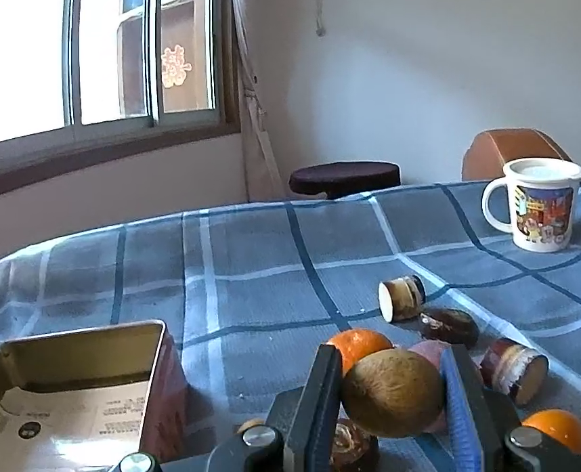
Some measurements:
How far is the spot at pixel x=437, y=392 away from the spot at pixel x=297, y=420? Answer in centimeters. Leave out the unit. 4.1
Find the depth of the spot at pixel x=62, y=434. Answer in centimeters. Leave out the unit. 22.3
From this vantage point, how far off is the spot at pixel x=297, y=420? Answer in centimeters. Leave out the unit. 8.5
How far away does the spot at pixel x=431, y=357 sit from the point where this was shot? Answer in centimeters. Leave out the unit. 18.7
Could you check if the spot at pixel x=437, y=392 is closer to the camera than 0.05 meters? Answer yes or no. no
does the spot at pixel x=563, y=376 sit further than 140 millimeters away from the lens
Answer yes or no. yes
